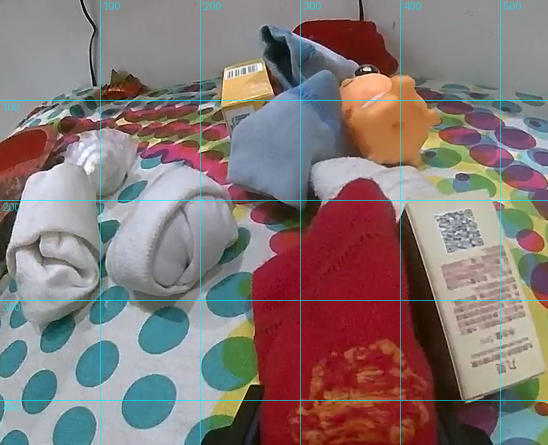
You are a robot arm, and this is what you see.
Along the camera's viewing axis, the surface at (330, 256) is 111 millimetres out.
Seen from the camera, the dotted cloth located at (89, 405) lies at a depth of 141 millimetres.
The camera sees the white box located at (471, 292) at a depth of 98 millimetres.
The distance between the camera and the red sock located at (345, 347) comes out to 85 millimetres.
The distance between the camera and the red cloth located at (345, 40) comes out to 293 millimetres.
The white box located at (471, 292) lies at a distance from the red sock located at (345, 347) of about 42 millimetres.
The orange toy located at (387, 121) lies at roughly 191 millimetres from the camera.
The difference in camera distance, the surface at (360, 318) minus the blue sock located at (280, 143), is -97 millimetres.
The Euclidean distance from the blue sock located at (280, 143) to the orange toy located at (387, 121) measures 56 millimetres.
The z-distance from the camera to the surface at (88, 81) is 506 millimetres.
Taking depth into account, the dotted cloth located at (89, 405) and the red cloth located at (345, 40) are 301 millimetres apart.
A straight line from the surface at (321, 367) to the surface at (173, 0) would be 425 millimetres long.
